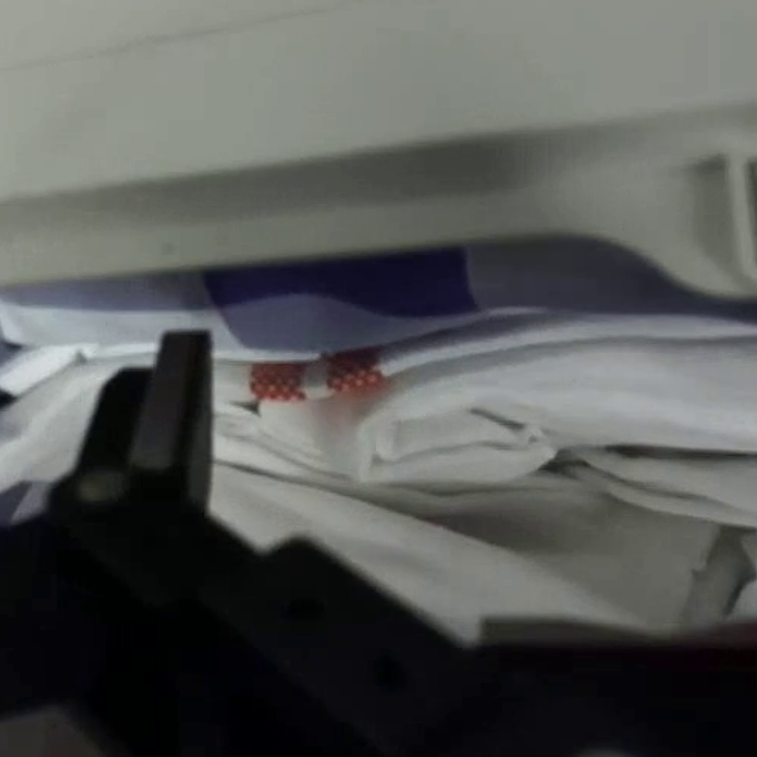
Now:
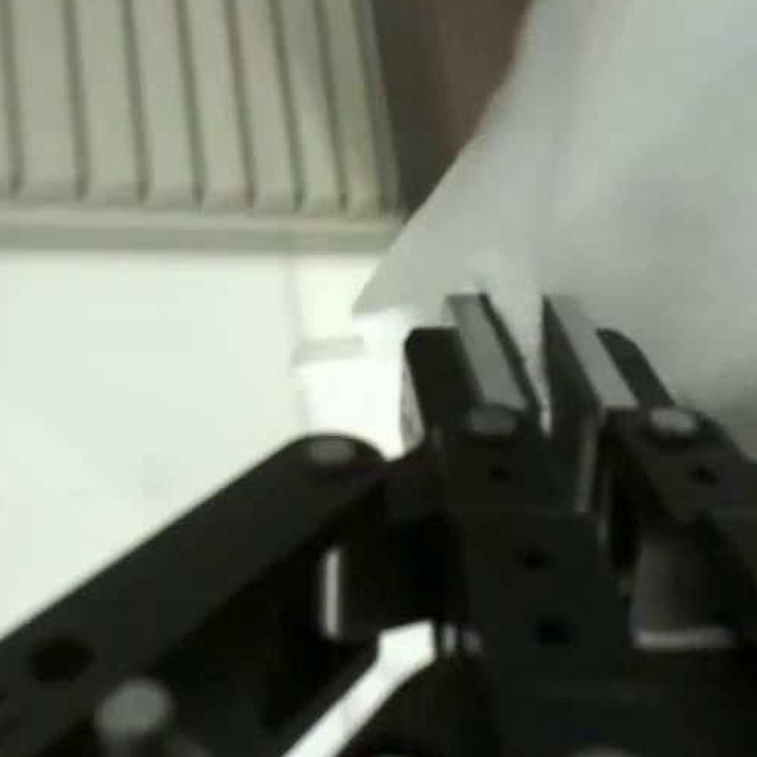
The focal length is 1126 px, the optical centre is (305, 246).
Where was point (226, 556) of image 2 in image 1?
on the gripper
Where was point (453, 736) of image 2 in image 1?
on the gripper
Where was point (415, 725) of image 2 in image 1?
on the gripper
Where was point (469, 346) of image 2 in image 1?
on the gripper
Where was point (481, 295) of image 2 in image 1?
moved
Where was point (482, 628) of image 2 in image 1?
on the gripper
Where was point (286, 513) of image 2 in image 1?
on the gripper
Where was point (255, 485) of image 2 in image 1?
on the gripper
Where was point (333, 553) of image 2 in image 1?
on the gripper
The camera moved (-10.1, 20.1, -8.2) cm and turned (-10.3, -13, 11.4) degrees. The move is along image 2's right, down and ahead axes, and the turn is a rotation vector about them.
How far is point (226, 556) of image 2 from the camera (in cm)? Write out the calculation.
In image 1: it moves with the camera, so can't triangulate
Estimated depth ≈ 10.3 cm
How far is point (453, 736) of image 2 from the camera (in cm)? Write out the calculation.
In image 1: it moves with the camera, so can't triangulate
Estimated depth ≈ 8.6 cm
